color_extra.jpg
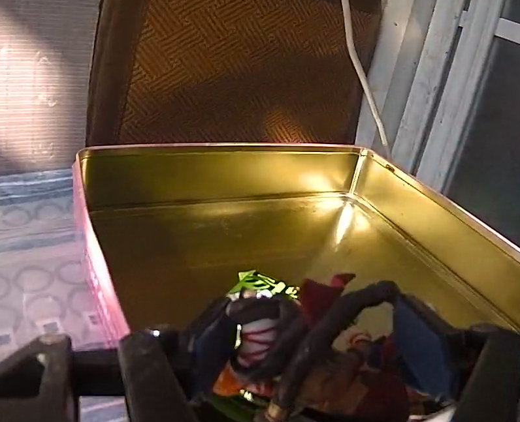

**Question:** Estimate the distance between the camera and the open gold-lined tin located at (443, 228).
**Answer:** The camera depth at the open gold-lined tin located at (443, 228) is 42.9 cm.

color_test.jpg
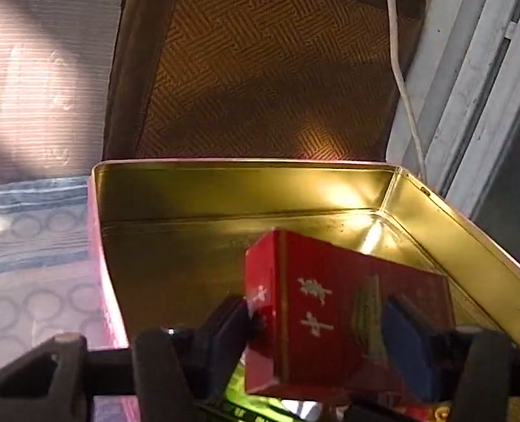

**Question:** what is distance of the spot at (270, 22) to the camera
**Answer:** The estimated depth of the spot at (270, 22) from the camera is 41.2 cm.

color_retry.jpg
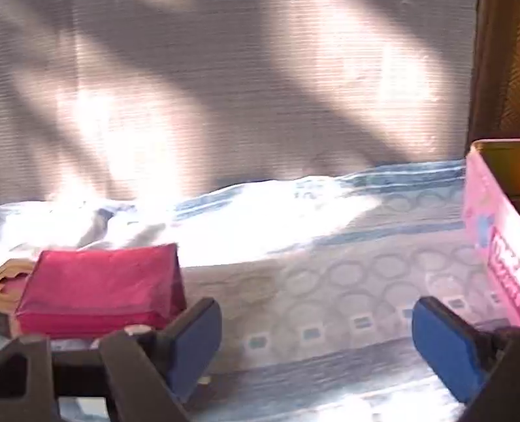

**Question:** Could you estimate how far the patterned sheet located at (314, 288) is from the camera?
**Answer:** Seen from the camera, the patterned sheet located at (314, 288) lies at a depth of 34.1 cm.

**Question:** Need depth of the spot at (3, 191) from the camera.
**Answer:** The distance from the camera to the spot at (3, 191) comes out to 45.0 cm.

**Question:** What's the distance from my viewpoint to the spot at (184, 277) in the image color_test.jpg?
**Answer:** The spot at (184, 277) in the image color_test.jpg is at a depth of 37.4 cm.

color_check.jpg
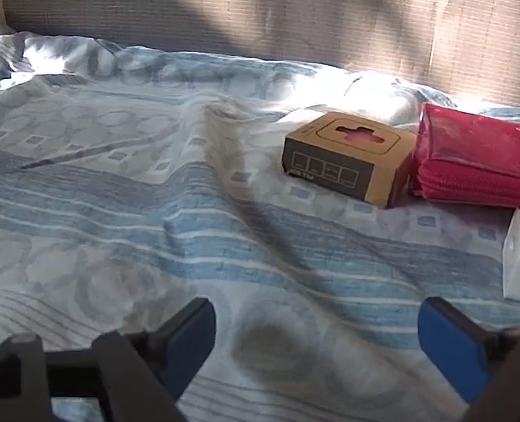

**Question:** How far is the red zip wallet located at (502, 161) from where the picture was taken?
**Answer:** From the viewpoint of this photo, the red zip wallet located at (502, 161) is 21.5 cm away.

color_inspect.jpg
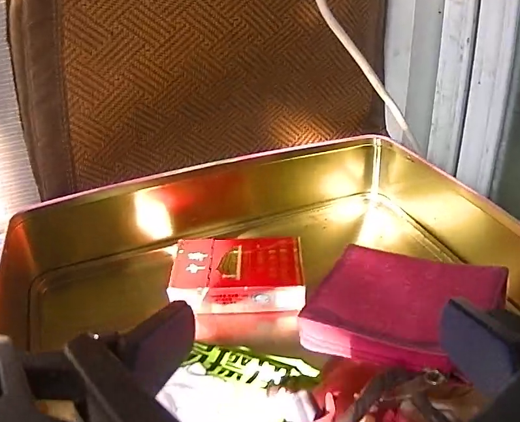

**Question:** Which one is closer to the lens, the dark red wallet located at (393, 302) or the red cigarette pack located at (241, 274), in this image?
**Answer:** Of the red cigarette pack located at (241, 274) and the dark red wallet located at (393, 302), the one nearer the lens is the dark red wallet.

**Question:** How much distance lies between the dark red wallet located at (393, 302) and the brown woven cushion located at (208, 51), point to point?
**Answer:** Straight-line distance, the dark red wallet located at (393, 302) to the brown woven cushion located at (208, 51): 25.2 cm.

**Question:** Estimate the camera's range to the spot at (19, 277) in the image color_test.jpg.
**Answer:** The spot at (19, 277) in the image color_test.jpg sits 32.7 cm from the camera.

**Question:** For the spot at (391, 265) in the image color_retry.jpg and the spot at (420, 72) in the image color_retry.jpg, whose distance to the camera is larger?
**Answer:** Of the spot at (391, 265) in the image color_retry.jpg and the spot at (420, 72) in the image color_retry.jpg, the one farther from the camera is the spot at (420, 72) in the image color_retry.jpg.

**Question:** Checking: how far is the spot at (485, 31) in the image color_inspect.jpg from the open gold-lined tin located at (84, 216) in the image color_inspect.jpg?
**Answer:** A string stretched from the spot at (485, 31) in the image color_inspect.jpg to the open gold-lined tin located at (84, 216) in the image color_inspect.jpg would measure 38.0 cm.

